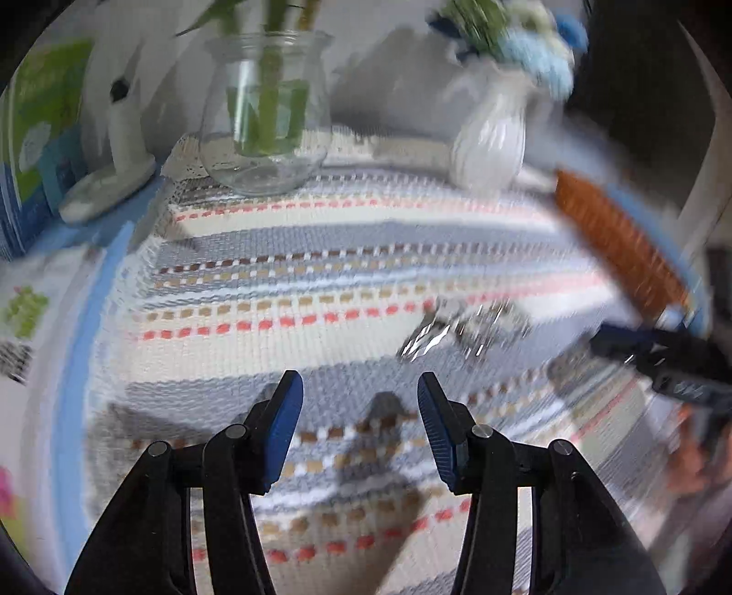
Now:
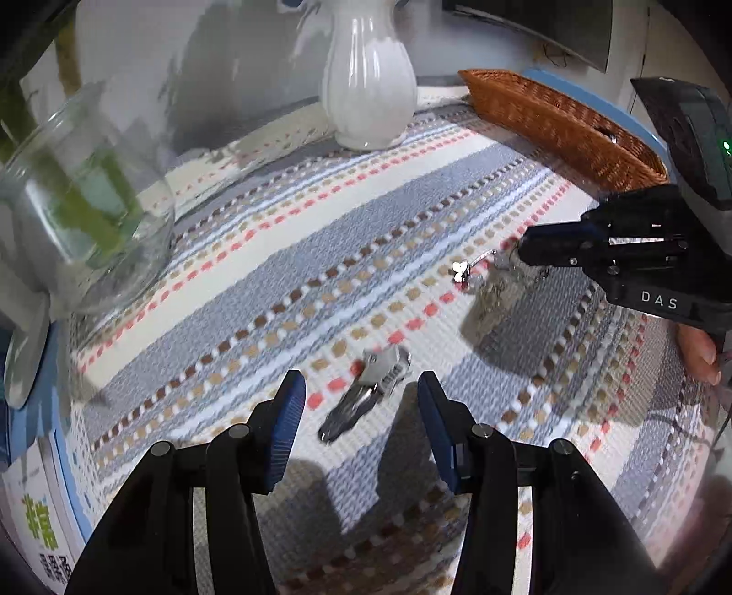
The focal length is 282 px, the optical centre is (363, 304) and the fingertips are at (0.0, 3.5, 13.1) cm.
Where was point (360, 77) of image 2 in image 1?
[488, 141]
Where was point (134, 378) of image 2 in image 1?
[238, 241]
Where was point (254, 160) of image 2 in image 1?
[385, 158]
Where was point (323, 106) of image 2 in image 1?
[453, 148]
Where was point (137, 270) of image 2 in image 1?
[267, 179]
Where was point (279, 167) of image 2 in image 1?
[402, 172]
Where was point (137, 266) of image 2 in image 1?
[268, 177]
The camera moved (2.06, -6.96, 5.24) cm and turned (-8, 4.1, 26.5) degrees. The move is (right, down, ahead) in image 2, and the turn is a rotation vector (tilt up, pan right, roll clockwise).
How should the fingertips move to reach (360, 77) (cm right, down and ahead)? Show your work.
Match in image 1: (488, 141)
Lens distortion: too large to triangulate
Depth by eye ~ 17.2 cm
Right of the camera ~ -0.3 cm
Down from the camera ~ -18.4 cm
Offset = (right, down, depth) - fingertips = (-0.3, -18.4, 17.2) - (0.0, 3.5, 13.1) = (-0.3, -21.9, 4.1) cm
Would closing now pinch that exact spot? no
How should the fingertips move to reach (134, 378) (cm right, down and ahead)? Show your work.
Match in image 1: (238, 241)
Lens distortion: too large to triangulate
Depth by eye ~ 13.1 cm
Right of the camera ~ -14.7 cm
Down from the camera ~ 4.7 cm
Offset = (right, down, depth) - fingertips = (-14.7, 4.7, 13.1) - (0.0, 3.5, 13.1) = (-14.7, 1.2, 0.0) cm
Would closing now pinch that exact spot? no
